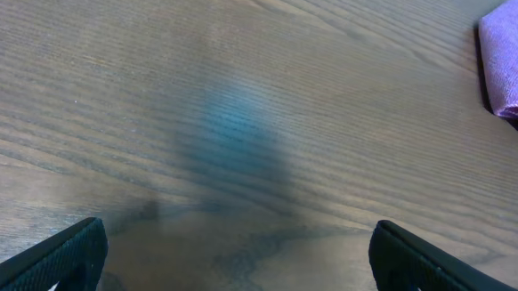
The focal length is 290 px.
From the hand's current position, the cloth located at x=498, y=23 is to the right.
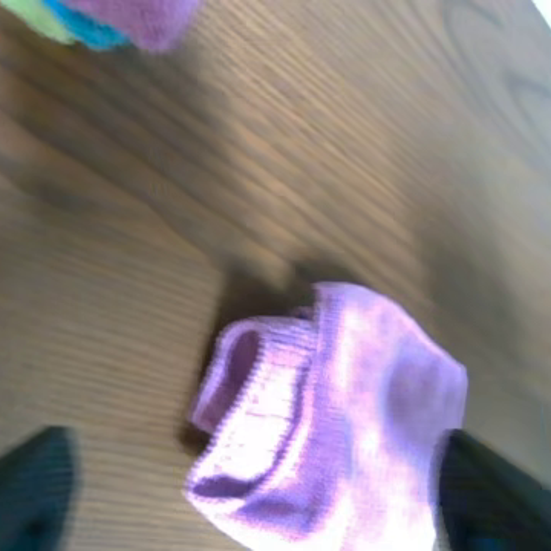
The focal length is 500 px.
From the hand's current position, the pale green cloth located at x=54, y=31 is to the left.
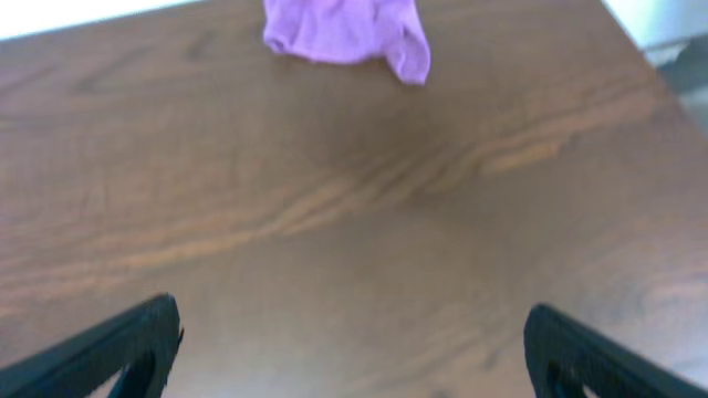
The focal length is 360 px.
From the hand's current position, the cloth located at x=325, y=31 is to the left.
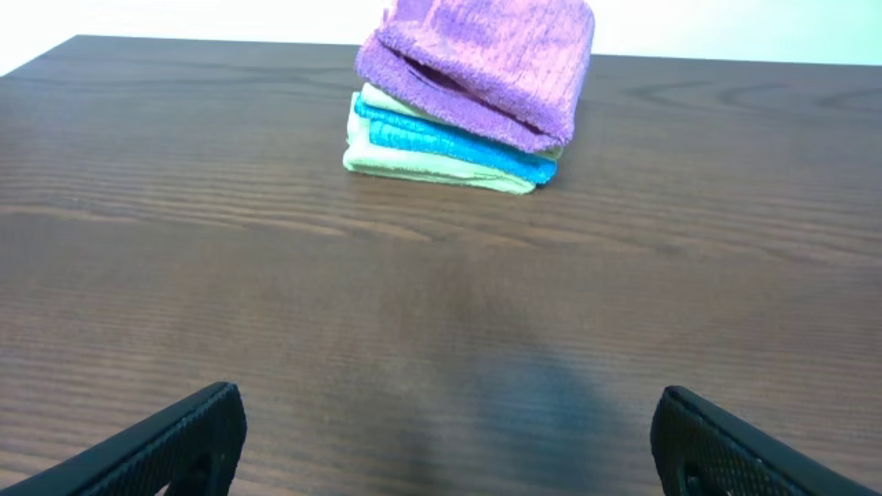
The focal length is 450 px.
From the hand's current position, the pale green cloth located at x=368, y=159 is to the left.
